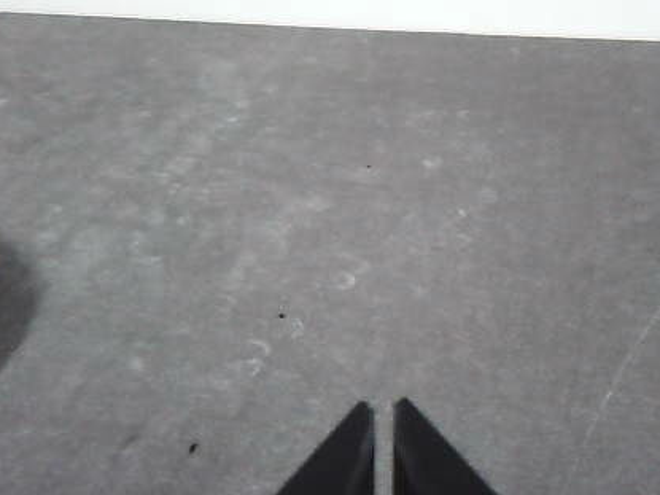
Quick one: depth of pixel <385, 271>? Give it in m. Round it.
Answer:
It's 0.37 meters away.
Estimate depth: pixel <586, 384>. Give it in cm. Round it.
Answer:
29 centimeters, roughly.
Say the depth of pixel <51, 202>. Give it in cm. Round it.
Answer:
43 centimeters.
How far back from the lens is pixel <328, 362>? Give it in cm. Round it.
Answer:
Looks like 31 centimeters.
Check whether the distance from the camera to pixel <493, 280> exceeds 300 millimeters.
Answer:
yes
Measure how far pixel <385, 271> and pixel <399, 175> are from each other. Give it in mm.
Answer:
106 millimeters or so.
